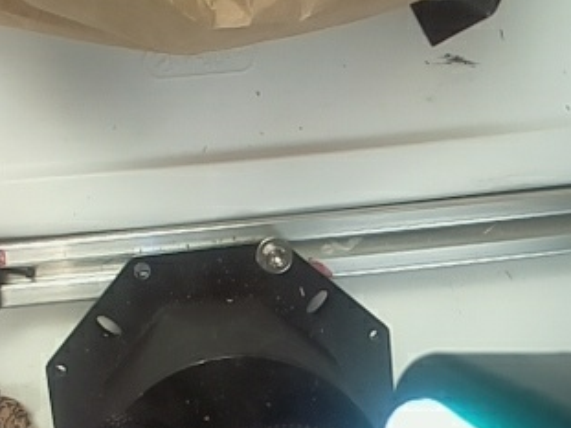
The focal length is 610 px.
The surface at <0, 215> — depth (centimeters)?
Approx. 25.8 centimetres.
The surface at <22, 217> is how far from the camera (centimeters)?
Approx. 26.0 centimetres.
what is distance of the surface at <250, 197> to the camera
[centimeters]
Approx. 28.3 centimetres.
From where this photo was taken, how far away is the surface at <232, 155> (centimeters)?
Approx. 28.3 centimetres.
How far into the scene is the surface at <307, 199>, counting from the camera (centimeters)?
Approx. 29.0 centimetres.
